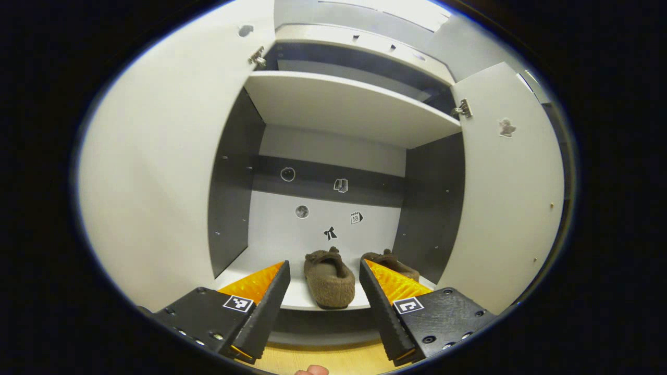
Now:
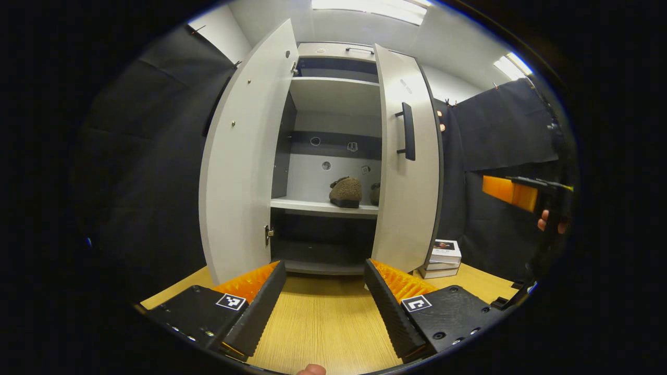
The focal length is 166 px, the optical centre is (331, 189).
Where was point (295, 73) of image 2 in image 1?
[260, 63]
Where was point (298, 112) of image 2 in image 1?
[266, 127]
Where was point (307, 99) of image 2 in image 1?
[282, 107]
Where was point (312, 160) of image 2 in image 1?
[282, 201]
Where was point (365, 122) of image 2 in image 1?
[364, 148]
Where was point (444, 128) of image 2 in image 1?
hidden
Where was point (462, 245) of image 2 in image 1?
hidden
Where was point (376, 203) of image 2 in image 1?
hidden
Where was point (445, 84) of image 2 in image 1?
hidden
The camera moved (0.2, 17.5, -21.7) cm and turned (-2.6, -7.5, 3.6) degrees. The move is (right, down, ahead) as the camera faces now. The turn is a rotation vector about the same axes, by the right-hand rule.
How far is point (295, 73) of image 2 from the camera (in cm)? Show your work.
Same point in image 1: (260, 63)
Lens distortion: too large to triangulate
Estimated depth: about 44.6 cm
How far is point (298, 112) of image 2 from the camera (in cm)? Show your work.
Same point in image 1: (266, 127)
Lens distortion: too large to triangulate
Estimated depth: about 68.9 cm
